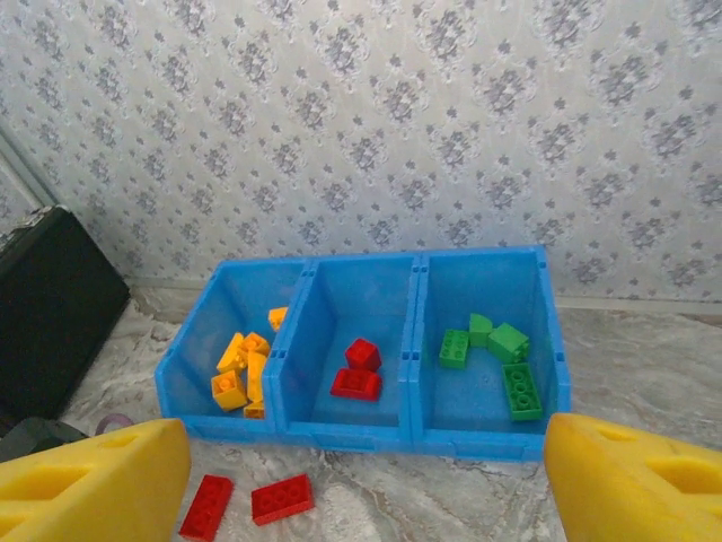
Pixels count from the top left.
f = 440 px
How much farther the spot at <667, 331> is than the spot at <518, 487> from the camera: 9.9 cm.
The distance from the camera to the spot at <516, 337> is 54.7 cm.
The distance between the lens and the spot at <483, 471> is 47.1 cm.
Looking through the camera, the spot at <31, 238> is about 62.9 cm away.
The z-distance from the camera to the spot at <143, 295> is 83.3 cm.
